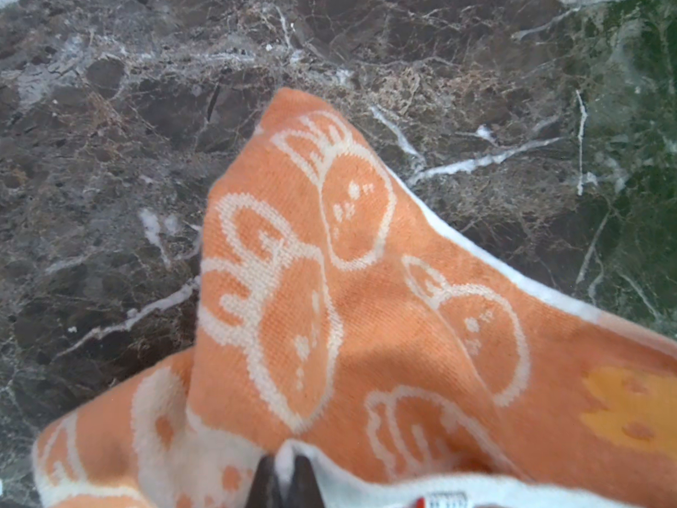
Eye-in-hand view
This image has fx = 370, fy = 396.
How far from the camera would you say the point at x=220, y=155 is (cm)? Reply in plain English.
The point at x=220, y=155 is at a depth of 17.3cm.

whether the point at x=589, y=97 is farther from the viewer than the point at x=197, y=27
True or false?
true

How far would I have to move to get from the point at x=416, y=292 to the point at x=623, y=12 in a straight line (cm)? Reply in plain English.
The straight-line distance between the point at x=416, y=292 and the point at x=623, y=12 is 21.7cm.

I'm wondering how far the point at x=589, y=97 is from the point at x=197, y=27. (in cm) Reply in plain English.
From the point at x=197, y=27 to the point at x=589, y=97 it is 21.9cm.

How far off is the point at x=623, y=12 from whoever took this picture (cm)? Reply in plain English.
The distance between the lens and the point at x=623, y=12 is 24.8cm.

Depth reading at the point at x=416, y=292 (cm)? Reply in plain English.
The image puts the point at x=416, y=292 at a depth of 15.4cm.

